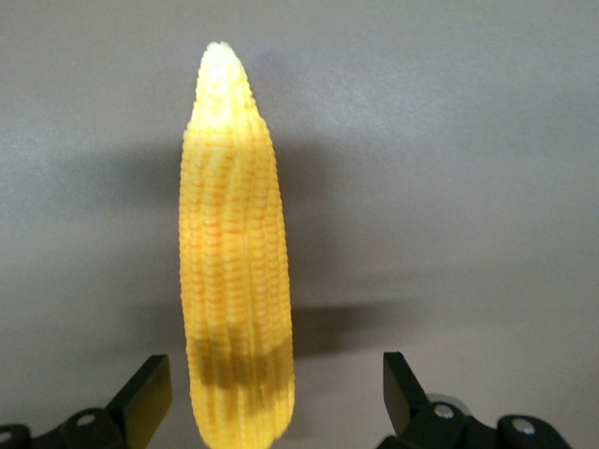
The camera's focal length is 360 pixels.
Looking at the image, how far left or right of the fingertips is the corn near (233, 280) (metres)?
Probably 0.017 metres left.
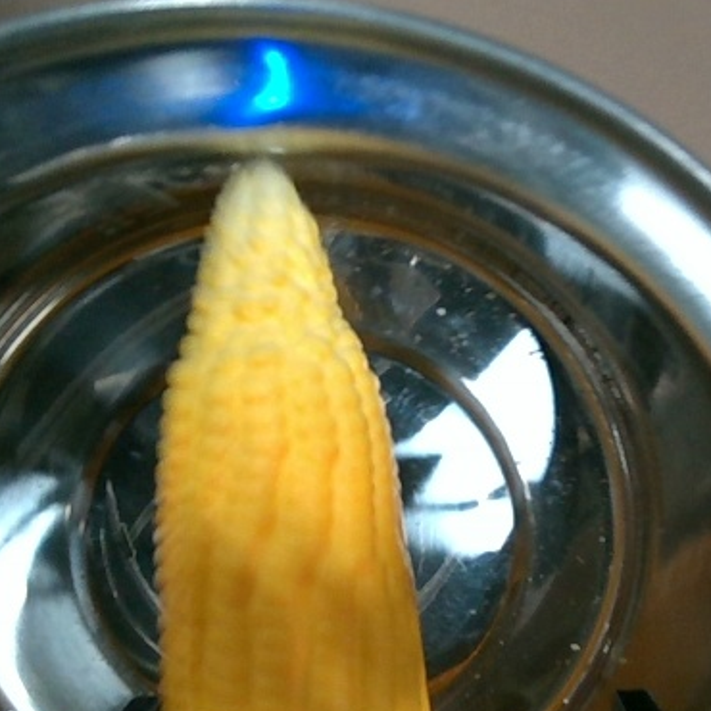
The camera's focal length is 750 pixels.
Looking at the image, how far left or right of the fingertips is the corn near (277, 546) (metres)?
Probably 0.020 metres left.
